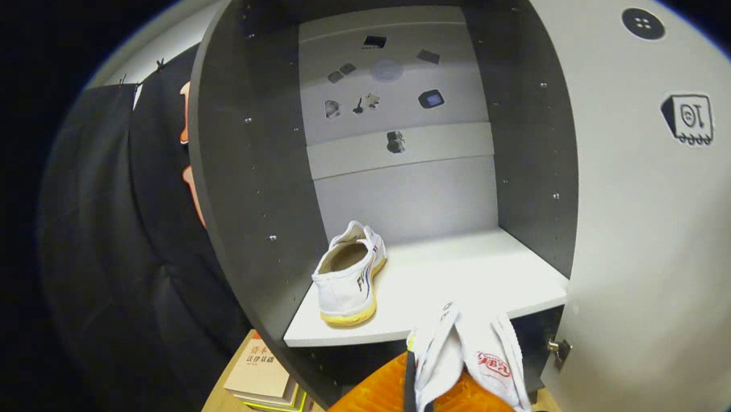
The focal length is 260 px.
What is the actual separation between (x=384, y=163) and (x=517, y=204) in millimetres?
246

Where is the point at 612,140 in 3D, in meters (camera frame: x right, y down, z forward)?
(0.185, -0.072, 0.133)

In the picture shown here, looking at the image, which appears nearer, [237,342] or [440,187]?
[440,187]

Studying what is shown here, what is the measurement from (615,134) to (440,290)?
10.63 inches

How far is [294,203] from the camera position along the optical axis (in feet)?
1.255

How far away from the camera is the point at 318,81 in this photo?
0.460m

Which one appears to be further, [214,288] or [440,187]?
[214,288]

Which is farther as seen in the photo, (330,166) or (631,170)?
(330,166)

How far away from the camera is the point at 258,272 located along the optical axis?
0.807ft

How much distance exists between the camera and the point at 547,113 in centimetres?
24.2

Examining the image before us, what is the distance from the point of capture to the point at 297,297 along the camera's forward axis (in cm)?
30.9

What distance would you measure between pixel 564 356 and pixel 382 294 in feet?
0.841

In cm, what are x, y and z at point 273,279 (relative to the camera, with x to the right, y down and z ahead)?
(-10.4, 8.7, 27.1)

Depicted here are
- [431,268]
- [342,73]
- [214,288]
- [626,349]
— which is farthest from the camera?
[214,288]

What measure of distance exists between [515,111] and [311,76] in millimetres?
373

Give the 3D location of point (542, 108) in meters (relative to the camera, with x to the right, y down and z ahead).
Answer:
(0.203, -0.148, 0.250)

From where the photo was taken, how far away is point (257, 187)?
0.928 ft

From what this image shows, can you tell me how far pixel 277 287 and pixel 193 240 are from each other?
2.153 ft

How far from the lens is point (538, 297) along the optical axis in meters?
0.225

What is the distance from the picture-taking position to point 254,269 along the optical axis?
24.1cm

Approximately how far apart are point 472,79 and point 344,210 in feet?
1.252

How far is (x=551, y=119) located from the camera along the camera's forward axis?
0.235 meters

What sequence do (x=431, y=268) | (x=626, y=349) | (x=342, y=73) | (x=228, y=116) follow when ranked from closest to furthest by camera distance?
(x=626, y=349) < (x=228, y=116) < (x=431, y=268) < (x=342, y=73)
